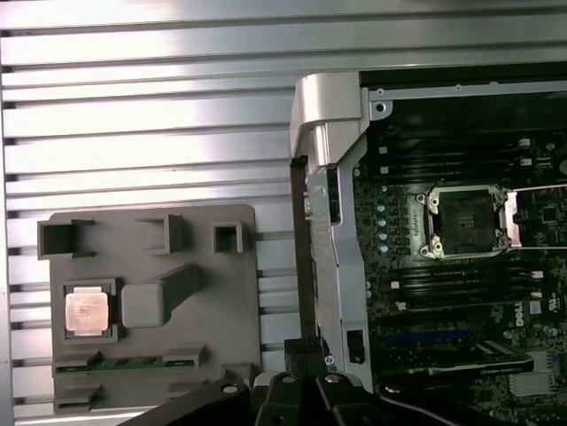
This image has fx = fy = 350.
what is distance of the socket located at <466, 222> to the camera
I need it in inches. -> 14.4 in
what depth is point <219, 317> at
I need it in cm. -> 37.3 cm
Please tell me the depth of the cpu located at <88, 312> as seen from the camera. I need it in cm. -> 35.5 cm
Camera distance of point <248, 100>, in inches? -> 15.2 in
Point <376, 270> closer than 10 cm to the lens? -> Nope
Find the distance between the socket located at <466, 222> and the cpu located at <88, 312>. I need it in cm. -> 40.1 cm
